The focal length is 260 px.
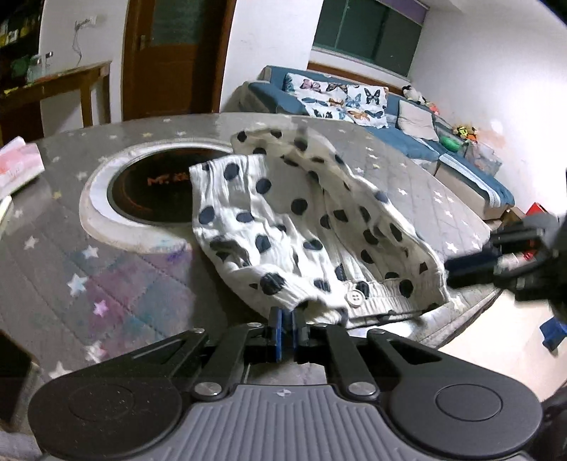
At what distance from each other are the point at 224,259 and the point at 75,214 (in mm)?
220

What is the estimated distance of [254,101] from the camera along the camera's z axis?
1.684 m

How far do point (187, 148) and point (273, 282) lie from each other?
36.3 centimetres

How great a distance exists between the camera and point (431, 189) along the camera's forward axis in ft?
1.704

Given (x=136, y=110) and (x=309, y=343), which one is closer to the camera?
(x=309, y=343)

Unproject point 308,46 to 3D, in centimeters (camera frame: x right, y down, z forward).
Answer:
(21.2, -169.3, 180.1)

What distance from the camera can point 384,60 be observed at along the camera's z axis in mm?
2504

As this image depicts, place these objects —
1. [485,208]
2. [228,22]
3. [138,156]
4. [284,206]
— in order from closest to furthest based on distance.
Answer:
[284,206], [138,156], [228,22], [485,208]

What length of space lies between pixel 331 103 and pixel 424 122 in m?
1.189

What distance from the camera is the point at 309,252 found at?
0.258 metres

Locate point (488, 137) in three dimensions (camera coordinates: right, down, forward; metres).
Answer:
(2.195, -1.127, 2.002)

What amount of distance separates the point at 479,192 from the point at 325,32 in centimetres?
223.9

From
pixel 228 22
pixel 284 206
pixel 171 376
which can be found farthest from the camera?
pixel 228 22

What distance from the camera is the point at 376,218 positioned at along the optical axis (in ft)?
0.827

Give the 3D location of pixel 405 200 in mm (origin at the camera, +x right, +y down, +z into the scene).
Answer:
(220, -76, 436)

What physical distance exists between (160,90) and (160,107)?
0.521 ft

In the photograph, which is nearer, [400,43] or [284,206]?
[284,206]

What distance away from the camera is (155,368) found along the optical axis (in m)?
0.063

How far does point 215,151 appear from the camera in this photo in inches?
17.19

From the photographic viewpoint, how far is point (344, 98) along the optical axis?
2018 millimetres

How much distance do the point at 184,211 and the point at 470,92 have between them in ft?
10.686

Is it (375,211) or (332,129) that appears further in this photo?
(332,129)

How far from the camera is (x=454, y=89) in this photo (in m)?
2.191
